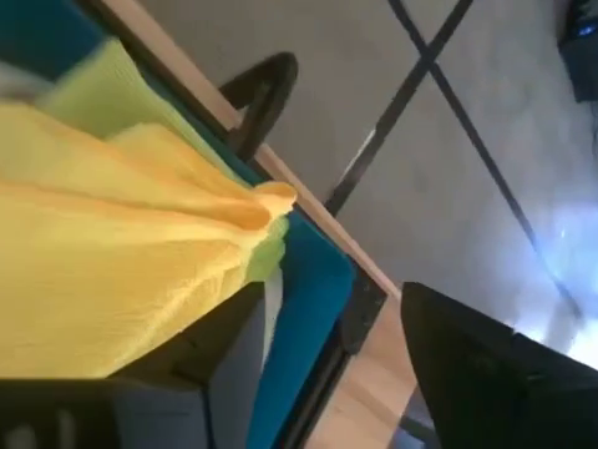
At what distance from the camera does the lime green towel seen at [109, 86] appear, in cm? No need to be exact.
Maybe 18cm.
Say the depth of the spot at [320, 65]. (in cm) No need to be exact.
That's 139cm.
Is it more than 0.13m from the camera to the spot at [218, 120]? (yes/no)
yes
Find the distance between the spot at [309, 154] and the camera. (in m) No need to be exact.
1.36m, roughly.
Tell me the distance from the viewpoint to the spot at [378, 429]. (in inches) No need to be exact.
Roughly 15in.
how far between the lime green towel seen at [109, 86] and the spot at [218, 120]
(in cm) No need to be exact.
About 10cm apart.
